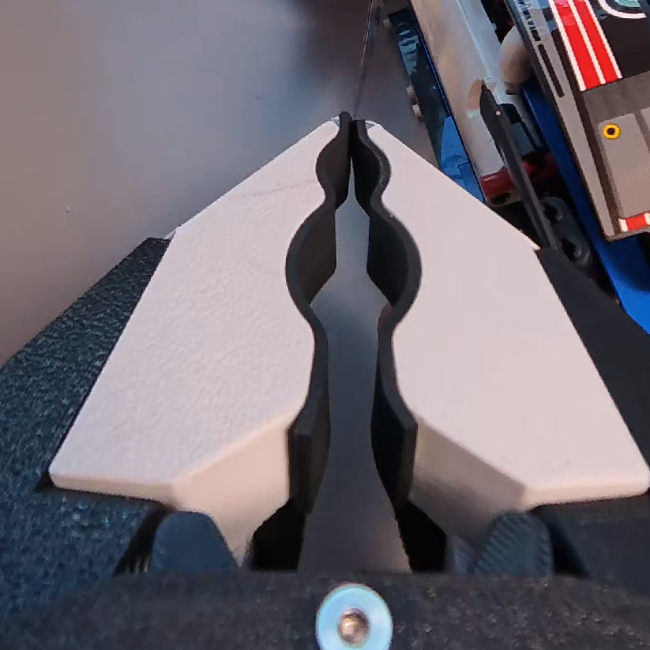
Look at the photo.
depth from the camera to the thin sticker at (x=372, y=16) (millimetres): 215
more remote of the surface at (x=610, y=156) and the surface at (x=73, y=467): surface at (x=610, y=156)
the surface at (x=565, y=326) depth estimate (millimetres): 82
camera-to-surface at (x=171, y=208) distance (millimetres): 218
